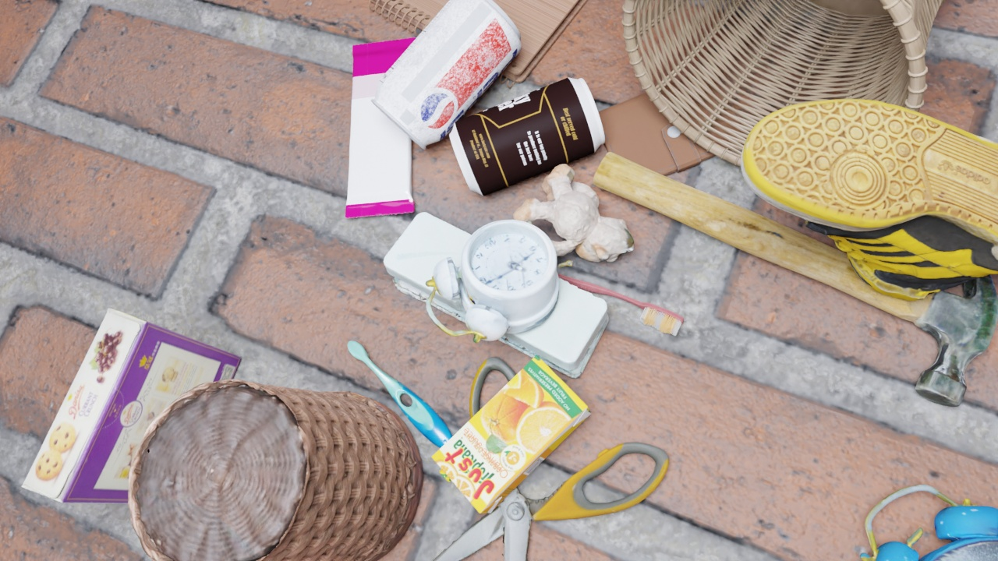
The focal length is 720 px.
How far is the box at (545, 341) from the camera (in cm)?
62.5
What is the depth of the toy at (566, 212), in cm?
62.6
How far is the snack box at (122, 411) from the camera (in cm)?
60.0
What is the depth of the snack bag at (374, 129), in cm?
71.6
